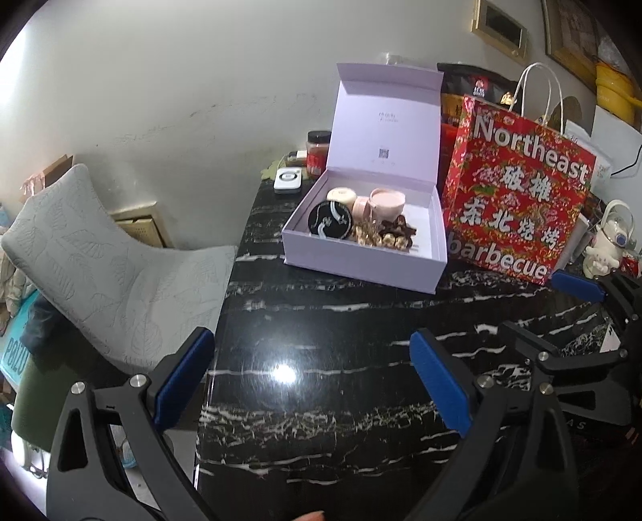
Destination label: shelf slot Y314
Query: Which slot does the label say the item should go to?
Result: Slot Y314
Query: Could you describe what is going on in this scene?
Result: A shiny black table with white veins stands against a pale wall, holding an open pale box of small items, a red paper bag and some other things. A light grey chair sits to the left. Black gripper arms with blue pads reach in from the lower part of the view.
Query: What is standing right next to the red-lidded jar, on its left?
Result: A small white device with a dark round face is next to the jar.
Query: Which one is deeper in the image, the glossy black marble table seen at x=321, y=321 or pixel x=199, y=257?
Result: Pixel x=199, y=257.
